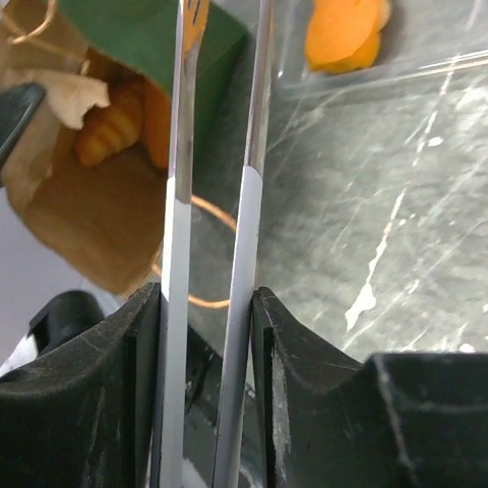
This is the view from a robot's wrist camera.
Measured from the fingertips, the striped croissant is 35.9 centimetres away.
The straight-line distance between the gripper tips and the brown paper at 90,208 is 30.3 centimetres.
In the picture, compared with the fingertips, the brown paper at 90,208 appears higher.
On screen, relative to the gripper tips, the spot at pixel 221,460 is lower.
